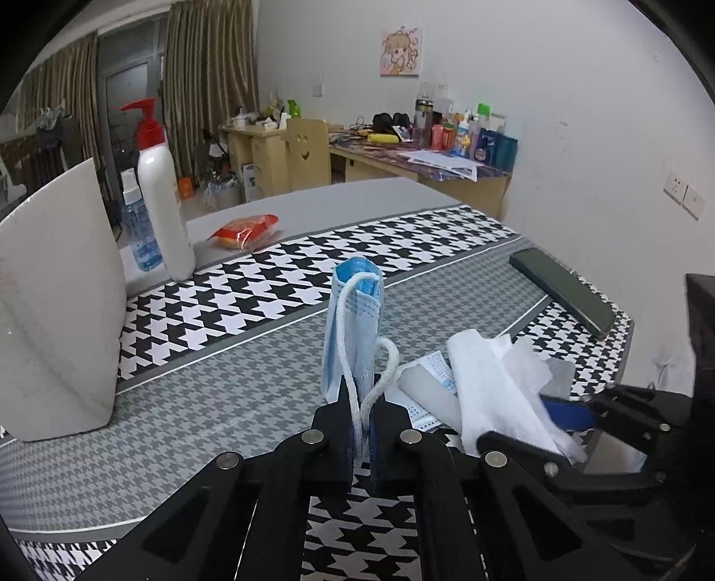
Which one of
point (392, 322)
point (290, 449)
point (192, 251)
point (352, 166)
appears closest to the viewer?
point (290, 449)

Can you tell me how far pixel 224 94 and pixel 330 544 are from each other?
11.956 feet

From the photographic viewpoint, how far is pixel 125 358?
0.164m

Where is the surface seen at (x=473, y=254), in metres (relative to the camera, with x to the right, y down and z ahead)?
(0.137, -0.068, 0.305)

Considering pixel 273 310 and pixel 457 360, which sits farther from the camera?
pixel 273 310

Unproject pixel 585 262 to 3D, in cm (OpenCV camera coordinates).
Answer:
(80.3, -17.5, 71.9)

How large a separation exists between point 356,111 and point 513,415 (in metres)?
1.759

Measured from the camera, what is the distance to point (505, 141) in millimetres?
745

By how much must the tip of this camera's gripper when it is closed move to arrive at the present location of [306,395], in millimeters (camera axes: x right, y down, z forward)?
(-32, 17, 32)

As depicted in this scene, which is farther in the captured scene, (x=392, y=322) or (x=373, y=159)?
(x=373, y=159)

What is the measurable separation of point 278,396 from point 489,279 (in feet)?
0.768

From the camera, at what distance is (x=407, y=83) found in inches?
38.68

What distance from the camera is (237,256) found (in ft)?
0.899

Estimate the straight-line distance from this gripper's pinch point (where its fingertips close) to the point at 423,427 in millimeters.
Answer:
47

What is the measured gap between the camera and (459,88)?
2.643ft

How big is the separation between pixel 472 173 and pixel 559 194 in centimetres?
38.6

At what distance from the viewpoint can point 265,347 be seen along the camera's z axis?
18.8 cm

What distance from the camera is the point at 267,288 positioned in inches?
9.31

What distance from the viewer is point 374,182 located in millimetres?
485

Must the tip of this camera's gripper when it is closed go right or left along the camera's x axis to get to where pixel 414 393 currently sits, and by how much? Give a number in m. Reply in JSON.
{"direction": "right", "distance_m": 0.032}

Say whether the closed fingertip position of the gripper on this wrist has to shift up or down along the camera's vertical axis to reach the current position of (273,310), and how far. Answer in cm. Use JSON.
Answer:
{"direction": "up", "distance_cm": 3.6}

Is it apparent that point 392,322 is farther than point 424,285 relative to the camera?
No

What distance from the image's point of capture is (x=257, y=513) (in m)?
0.047

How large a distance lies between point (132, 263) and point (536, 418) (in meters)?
0.436

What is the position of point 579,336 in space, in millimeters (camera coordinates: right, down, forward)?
(225, 26, 214)

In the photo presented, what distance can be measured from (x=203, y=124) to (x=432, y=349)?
348.9cm

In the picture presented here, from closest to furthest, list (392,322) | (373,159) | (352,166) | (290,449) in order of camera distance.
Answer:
(290,449) → (392,322) → (373,159) → (352,166)
